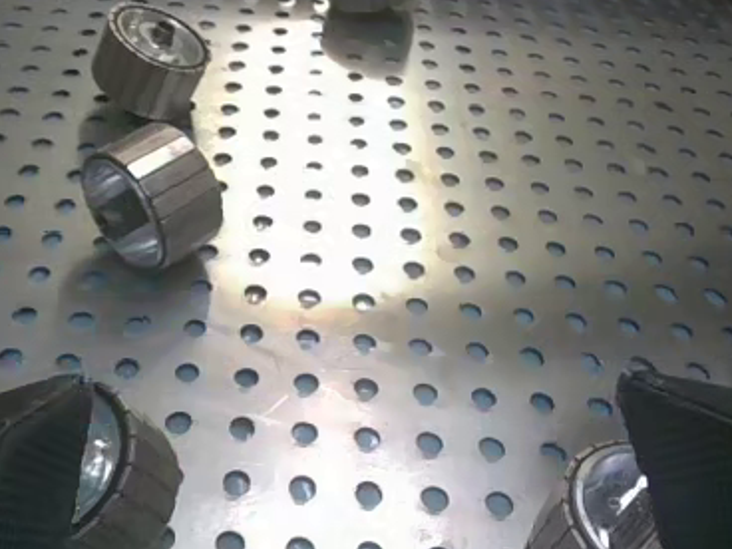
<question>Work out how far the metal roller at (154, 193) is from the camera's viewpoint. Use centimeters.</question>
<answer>19</answer>
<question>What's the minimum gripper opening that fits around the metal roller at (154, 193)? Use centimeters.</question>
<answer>3</answer>
